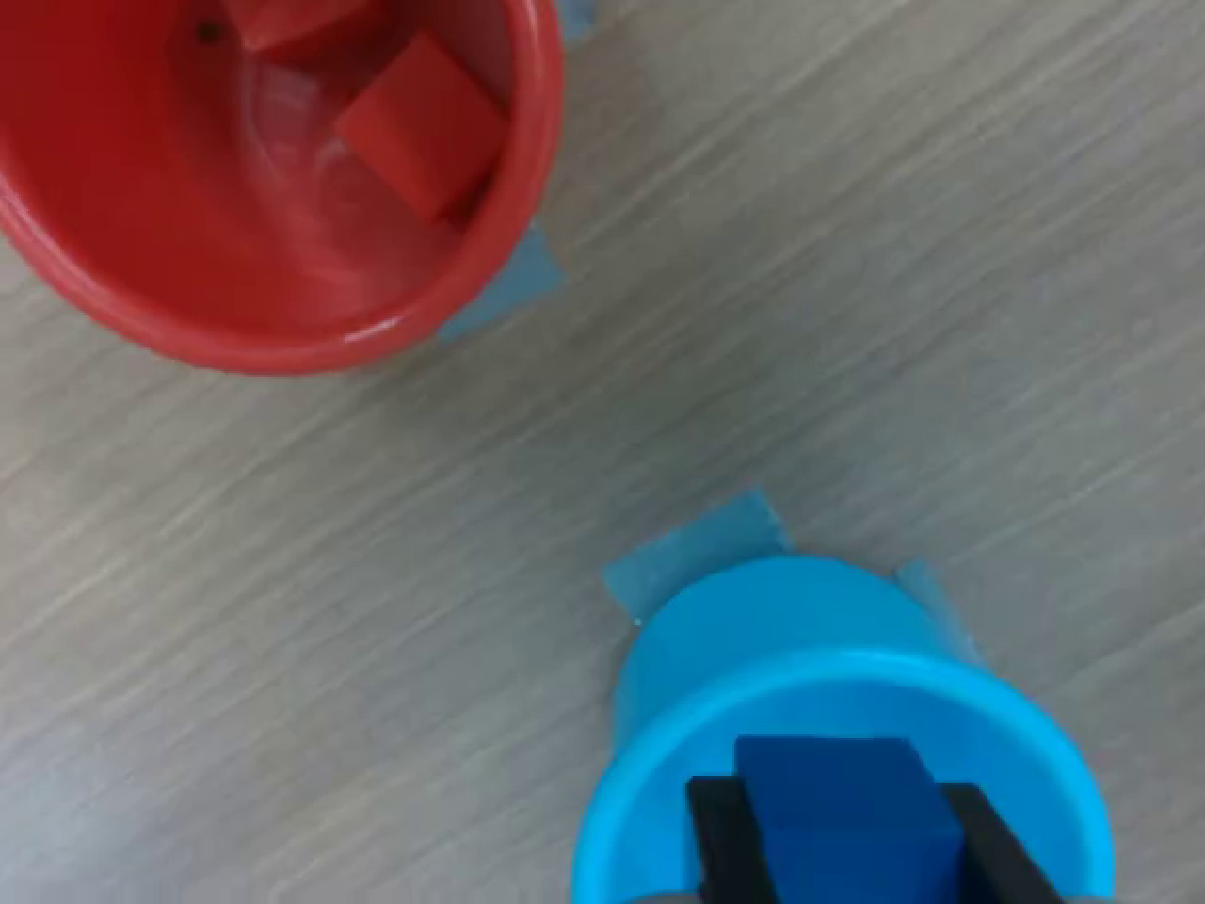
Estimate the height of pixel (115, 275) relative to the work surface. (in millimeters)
69 mm
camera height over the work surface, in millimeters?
259 mm
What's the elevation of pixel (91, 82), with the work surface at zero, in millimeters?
45 mm
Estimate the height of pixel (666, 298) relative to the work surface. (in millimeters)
0 mm
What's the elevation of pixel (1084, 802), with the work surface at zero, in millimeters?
73 mm
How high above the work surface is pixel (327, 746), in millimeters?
0 mm
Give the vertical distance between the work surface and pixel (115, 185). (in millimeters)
47 mm
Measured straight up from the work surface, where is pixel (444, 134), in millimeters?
32 mm
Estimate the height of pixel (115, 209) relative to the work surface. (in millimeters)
52 mm
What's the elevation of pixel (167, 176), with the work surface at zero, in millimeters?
28 mm
